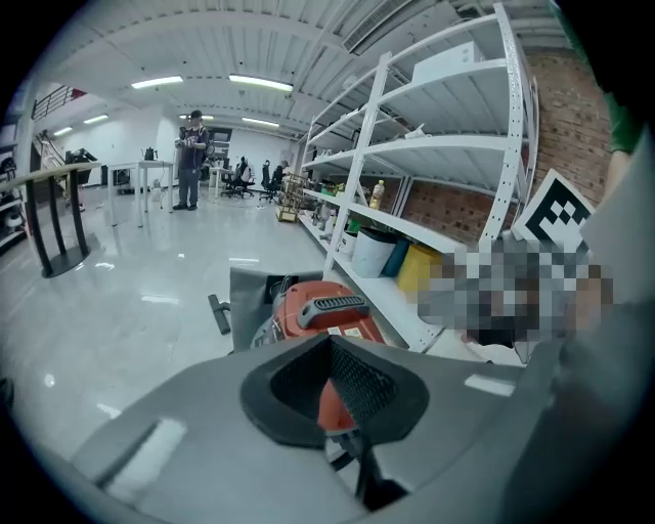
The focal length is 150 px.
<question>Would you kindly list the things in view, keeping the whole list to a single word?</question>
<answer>Shelves</answer>
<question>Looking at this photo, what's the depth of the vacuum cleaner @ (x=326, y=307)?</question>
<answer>25 cm</answer>
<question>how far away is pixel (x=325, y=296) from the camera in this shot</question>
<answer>32 cm</answer>
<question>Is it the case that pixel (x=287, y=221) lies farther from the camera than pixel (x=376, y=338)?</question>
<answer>yes</answer>
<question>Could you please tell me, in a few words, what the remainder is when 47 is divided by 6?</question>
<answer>The remainder is 5</answer>
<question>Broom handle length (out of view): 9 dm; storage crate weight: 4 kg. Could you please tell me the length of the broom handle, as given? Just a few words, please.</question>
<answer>9 dm</answer>
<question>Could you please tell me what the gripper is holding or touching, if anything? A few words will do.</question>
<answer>Nothing that can be clearly seen</answer>
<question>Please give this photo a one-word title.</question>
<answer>Workshop</answer>
